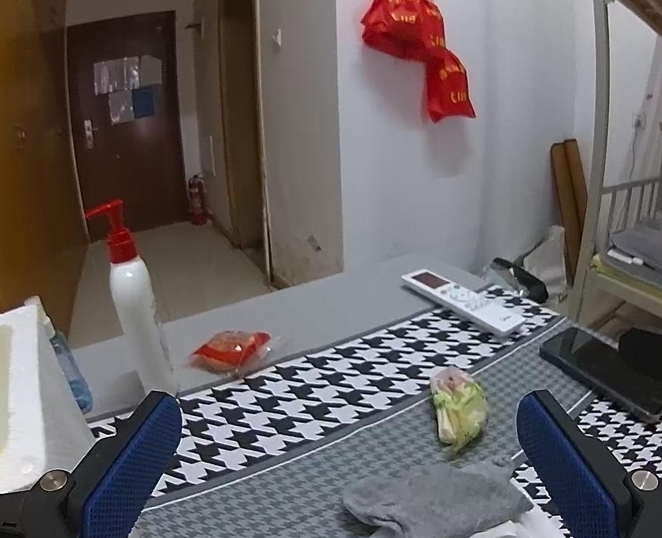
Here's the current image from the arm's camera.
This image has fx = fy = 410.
<question>What depth does the camera see the point at 109,310 at in cm?</question>
<answer>213.7</answer>
<question>Do you think the point at 136,228 or the point at 144,418 is closer to the camera?</question>
<answer>point at 144,418</answer>
<question>Is the camera more than 10 cm away from the point at 428,476?</question>
<answer>Yes.</answer>
<question>Determine whether the point at 336,509 is located at a distance greater than 35 cm from the camera.</question>
<answer>No.</answer>
<question>Where along the depth axis is the point at 168,416, counting from the camera in cm?</question>
<answer>9.9</answer>
<question>Distance of the point at 291,18 from the lens in cm?</question>
<answer>148.5</answer>
<question>Calculate the distance from the point at 291,18 to the point at 144,418. Give it in cm.</question>
<answer>178.1</answer>
